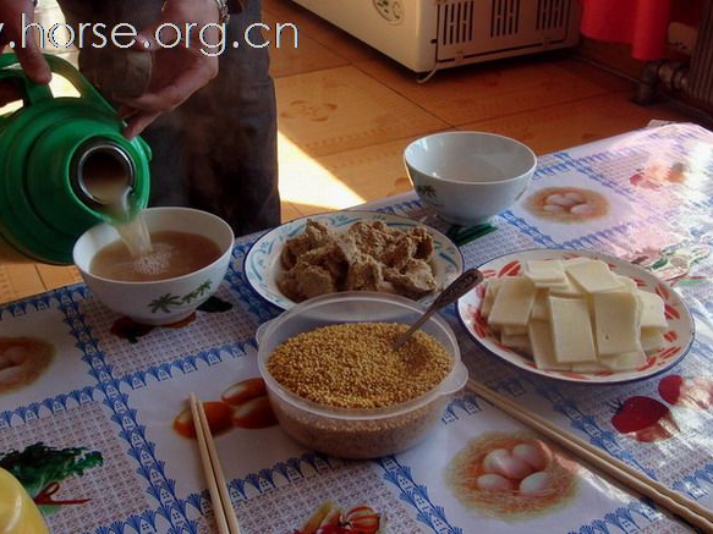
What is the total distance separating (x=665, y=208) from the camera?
1.02 meters

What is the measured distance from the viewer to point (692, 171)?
1099 mm

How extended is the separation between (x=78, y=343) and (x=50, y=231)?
11 cm

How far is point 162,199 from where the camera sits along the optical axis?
1.42 m

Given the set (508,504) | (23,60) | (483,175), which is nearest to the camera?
(508,504)

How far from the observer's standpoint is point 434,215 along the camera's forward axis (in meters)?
1.00

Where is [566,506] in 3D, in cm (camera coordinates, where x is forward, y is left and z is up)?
(61, -16, -18)

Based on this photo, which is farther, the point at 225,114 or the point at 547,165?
the point at 225,114

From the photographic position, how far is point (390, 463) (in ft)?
2.12

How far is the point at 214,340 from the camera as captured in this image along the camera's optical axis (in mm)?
789

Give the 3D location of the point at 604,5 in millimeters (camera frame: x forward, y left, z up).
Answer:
(2447, -753, 794)

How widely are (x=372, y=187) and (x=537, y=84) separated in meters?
0.94

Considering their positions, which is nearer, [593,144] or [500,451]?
[500,451]

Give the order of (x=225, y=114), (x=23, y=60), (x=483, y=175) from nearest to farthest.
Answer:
1. (x=23, y=60)
2. (x=483, y=175)
3. (x=225, y=114)

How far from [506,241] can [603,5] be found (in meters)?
1.78

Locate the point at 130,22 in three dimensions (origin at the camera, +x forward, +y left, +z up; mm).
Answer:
(1256, 353, 382)

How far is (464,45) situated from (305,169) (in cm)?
88

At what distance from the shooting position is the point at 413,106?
2.60 metres

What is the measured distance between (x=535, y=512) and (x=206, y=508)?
0.81ft

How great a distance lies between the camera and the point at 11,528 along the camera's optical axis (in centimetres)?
46

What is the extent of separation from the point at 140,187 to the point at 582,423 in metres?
0.47

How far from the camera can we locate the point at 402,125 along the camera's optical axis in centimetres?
248

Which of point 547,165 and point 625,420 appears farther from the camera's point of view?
point 547,165
